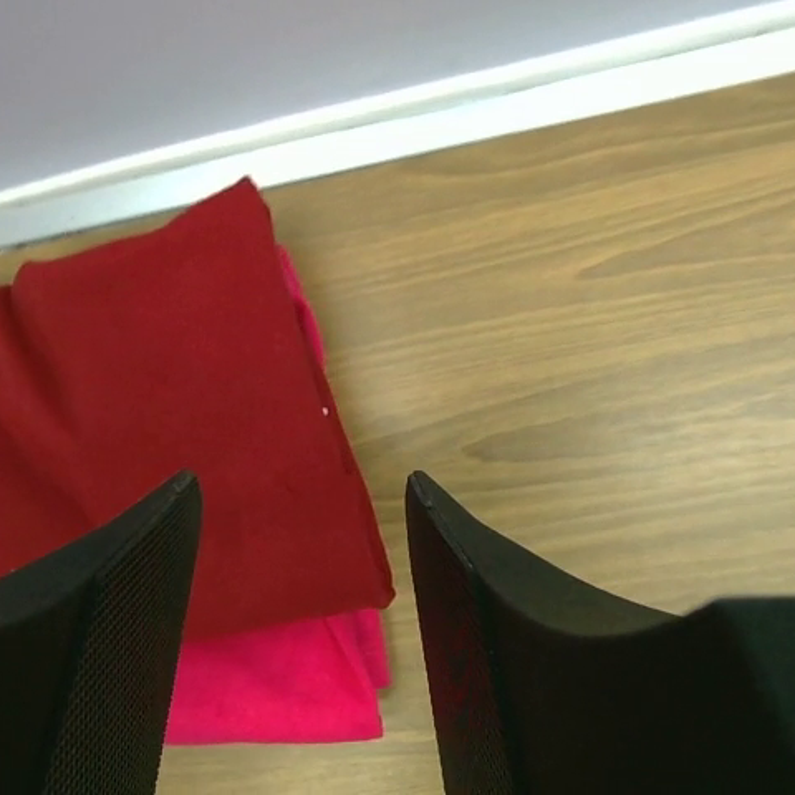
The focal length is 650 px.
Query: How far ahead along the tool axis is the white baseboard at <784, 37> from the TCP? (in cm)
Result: Estimated 22 centimeters.
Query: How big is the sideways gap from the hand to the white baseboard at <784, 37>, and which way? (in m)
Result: About 0.21 meters to the right, I think.
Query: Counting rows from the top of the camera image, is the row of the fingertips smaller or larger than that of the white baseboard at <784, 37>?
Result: The row number is larger for the fingertips.
